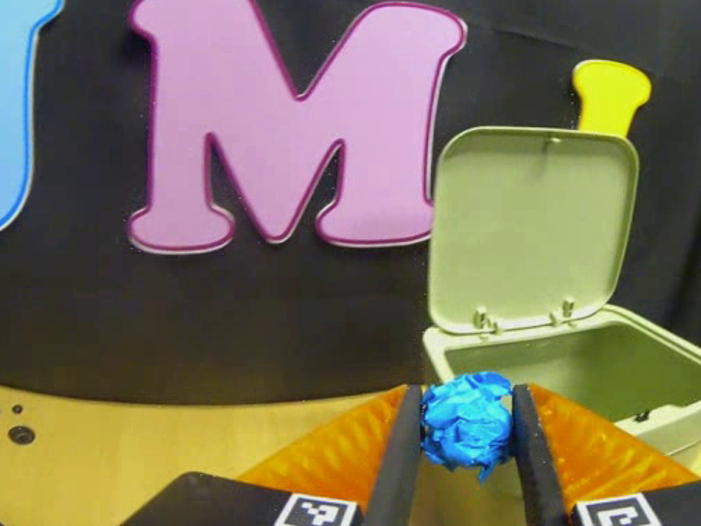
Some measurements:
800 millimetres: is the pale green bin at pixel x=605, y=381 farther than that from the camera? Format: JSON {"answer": false}
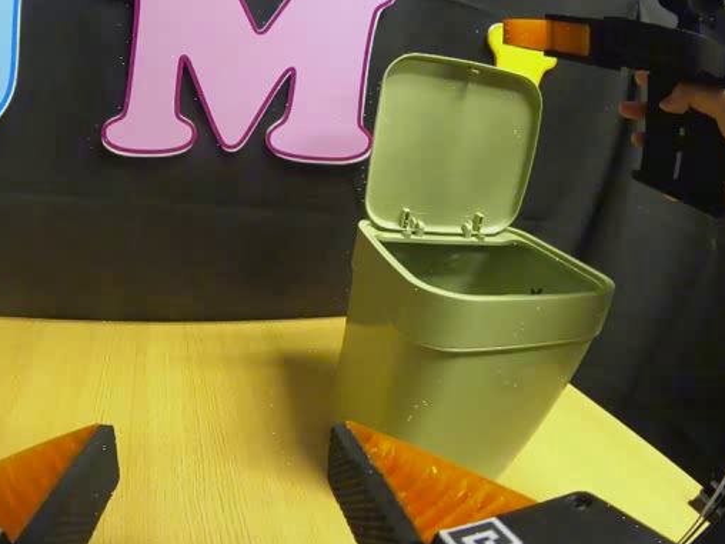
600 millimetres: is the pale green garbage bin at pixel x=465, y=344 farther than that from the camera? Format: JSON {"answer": false}
